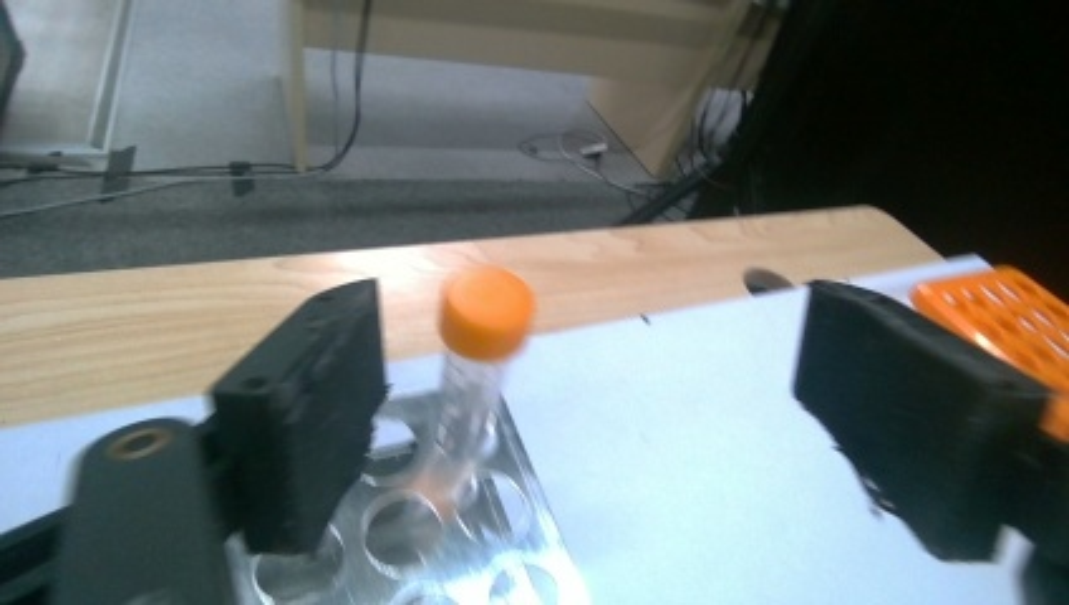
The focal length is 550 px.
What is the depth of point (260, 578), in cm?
11.9
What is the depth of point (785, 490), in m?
0.264
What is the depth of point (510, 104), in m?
2.065
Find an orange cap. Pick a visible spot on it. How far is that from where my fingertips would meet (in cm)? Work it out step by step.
Where the fingertips would meet: at (582, 312), depth: about 11.2 cm
Orange cap: at (487, 298), depth: about 12.2 cm
Ahead = object depth - fingertip depth = 12.2 - 11.2 = 1.0 cm
Right of the fingertips: about -2.0 cm
Down from the fingertips: about -0.3 cm
Distance = sqrt(ahead^2 + right^2 + down^2) = sqrt(1.0^2 + (-2.0)^2 + (-0.3)^2) = 2.3 cm
